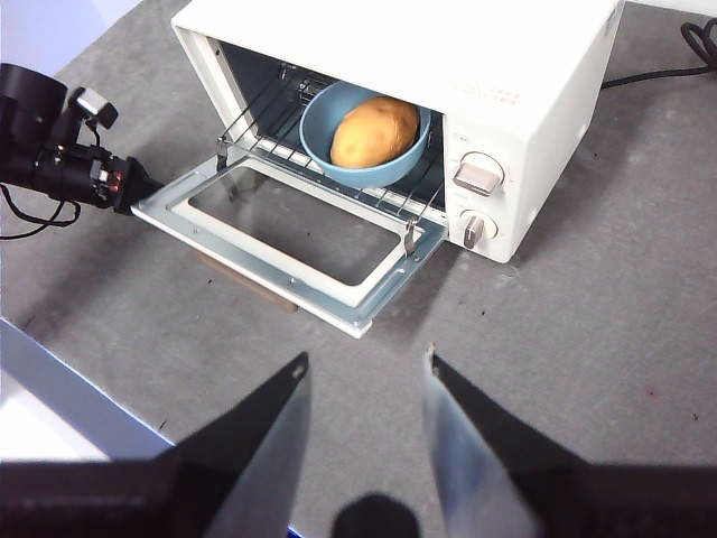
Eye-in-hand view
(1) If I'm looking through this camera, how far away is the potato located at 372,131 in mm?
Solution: 449
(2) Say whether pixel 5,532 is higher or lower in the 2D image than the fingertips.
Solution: lower
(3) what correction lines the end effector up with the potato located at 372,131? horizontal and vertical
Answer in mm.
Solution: 5 right, 22 up
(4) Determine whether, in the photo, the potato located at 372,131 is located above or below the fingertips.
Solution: above
